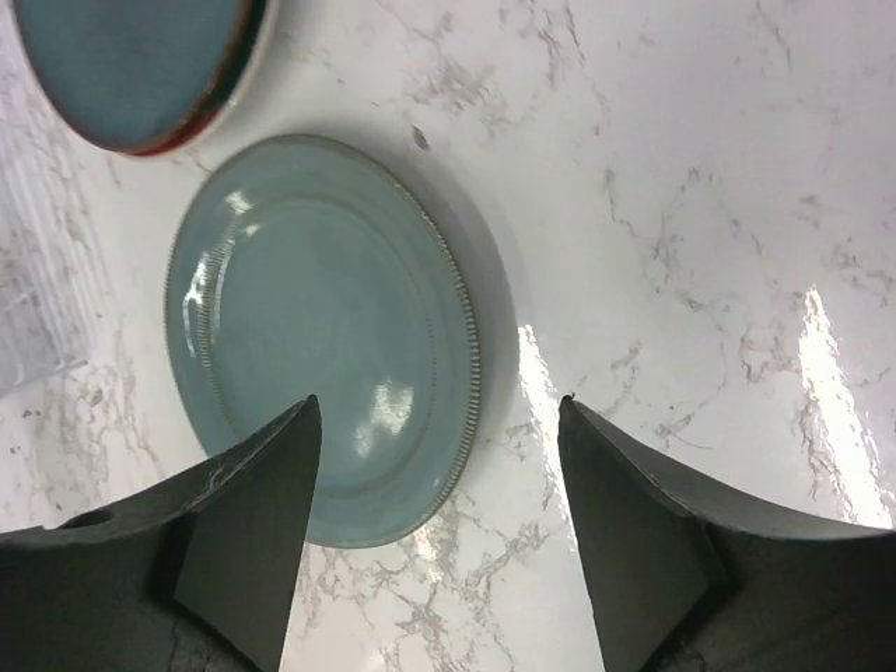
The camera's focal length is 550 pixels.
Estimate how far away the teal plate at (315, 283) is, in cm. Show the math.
Real size ≈ 21.4 cm
Edges: (257, 145), (389, 541)
Apparent size = sqrt((389 - 257)^2 + (541 - 145)^2) = 417 px
Distance = focal length * real size / apparent size = 550 * 21.4 / 417 = 28.2 cm
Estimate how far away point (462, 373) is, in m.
0.244
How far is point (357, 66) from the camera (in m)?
0.268
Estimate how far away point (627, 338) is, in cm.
22.6
